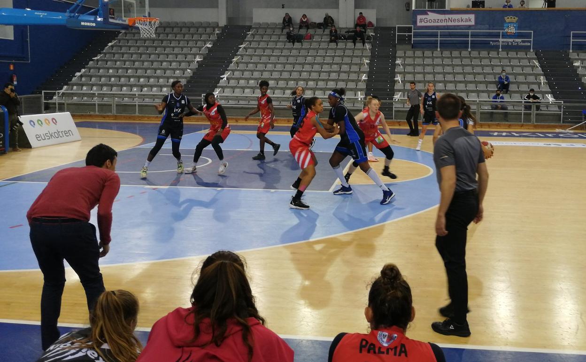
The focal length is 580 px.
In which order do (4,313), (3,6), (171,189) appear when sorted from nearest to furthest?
(4,313)
(171,189)
(3,6)

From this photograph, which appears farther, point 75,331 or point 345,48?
point 345,48

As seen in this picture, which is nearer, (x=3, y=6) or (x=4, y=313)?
(x=4, y=313)

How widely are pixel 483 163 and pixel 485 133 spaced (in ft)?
56.8

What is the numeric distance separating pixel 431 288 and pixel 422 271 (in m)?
0.51

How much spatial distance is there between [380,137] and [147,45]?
71.7 feet

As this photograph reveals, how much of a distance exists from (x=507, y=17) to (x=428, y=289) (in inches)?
1014

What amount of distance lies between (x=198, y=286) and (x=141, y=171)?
31.9 feet

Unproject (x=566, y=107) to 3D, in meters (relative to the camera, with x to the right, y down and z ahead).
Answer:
(11.04, -2.95, 23.39)

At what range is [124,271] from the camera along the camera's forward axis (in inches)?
243

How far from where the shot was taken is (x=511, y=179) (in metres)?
11.6

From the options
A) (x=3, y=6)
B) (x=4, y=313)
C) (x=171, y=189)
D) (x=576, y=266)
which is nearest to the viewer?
(x=4, y=313)

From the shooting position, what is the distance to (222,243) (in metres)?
7.22

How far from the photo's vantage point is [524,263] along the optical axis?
6480 mm

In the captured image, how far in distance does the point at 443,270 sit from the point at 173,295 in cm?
287

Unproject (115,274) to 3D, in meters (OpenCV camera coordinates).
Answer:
(-1.86, 0.98, 6.07)

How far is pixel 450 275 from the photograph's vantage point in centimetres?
466

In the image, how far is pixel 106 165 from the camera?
4477mm

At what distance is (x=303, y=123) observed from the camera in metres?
9.32

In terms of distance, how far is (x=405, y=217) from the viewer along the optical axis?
342 inches

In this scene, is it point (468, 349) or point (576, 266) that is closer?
point (468, 349)

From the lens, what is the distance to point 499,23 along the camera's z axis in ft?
92.1

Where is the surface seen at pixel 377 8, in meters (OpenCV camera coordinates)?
(4.68, -9.55, 32.16)
